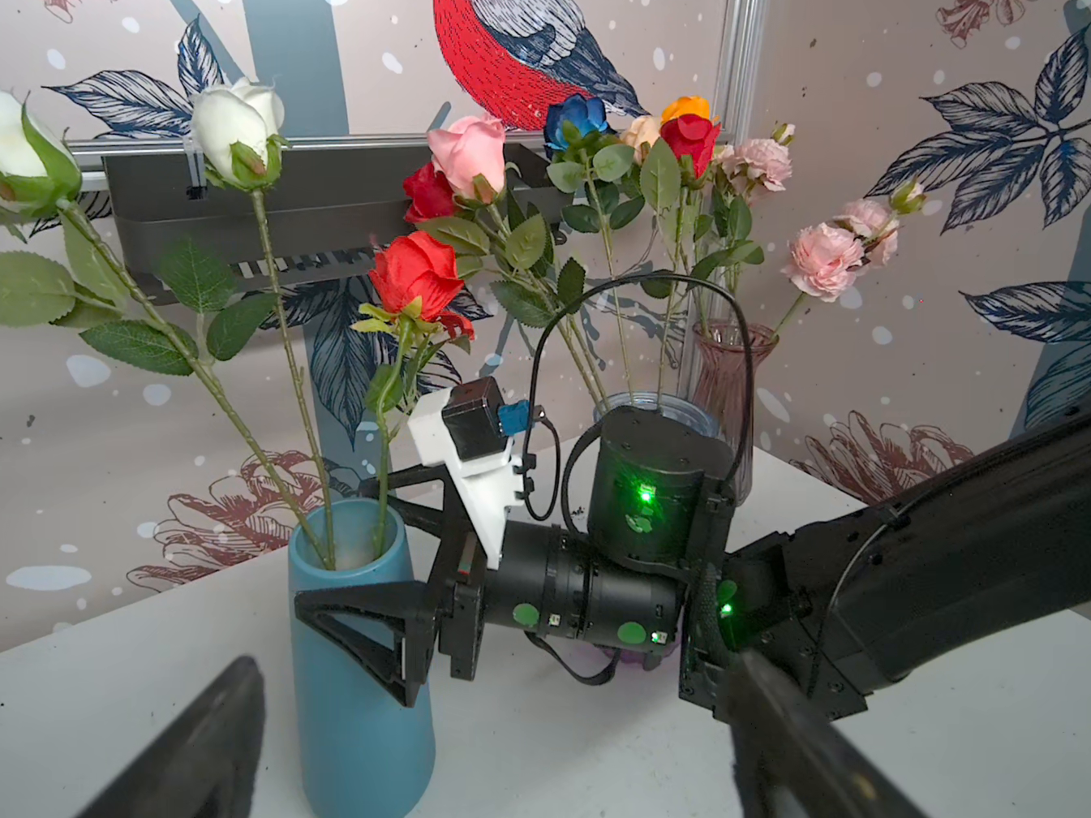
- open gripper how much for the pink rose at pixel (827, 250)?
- 2.8 inches
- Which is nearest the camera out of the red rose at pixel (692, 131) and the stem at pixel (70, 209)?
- The stem
